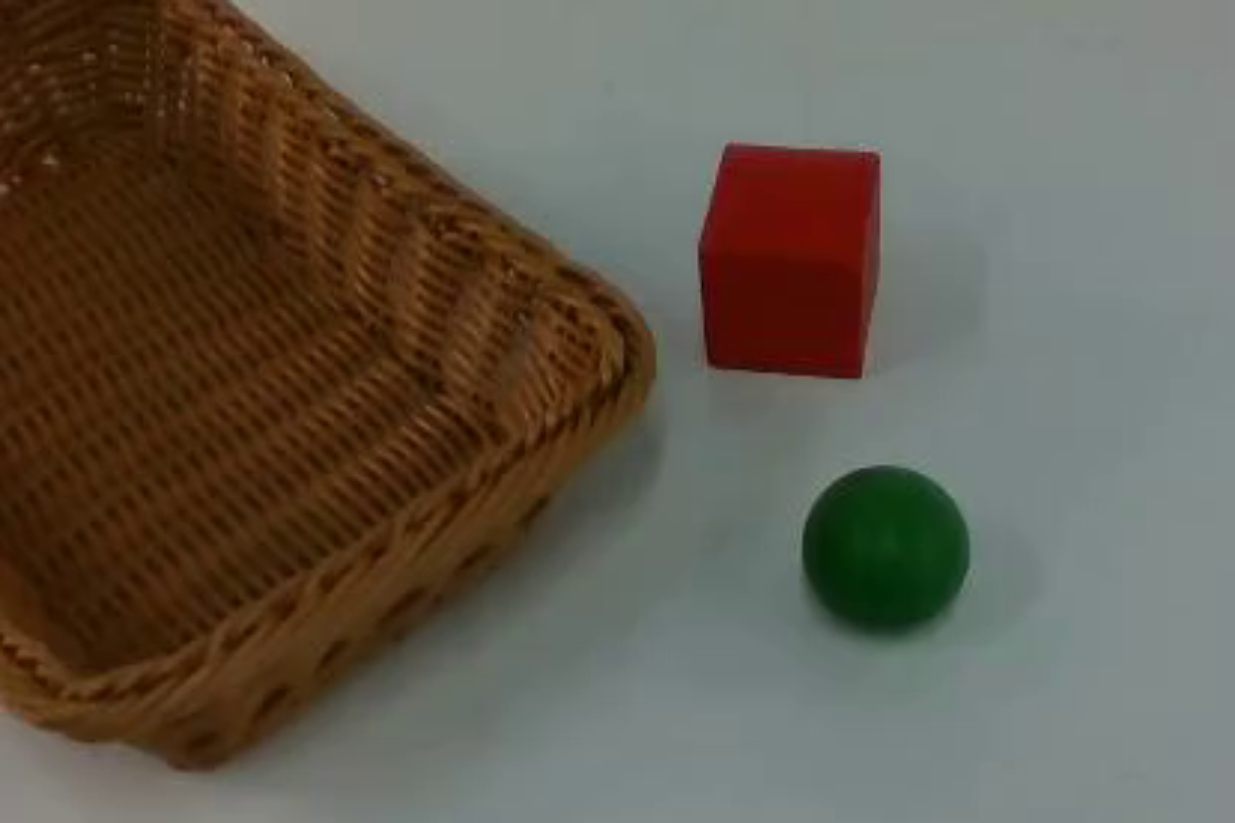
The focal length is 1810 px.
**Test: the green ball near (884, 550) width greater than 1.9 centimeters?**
yes

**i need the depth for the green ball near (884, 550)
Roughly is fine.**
roughly 46 centimeters

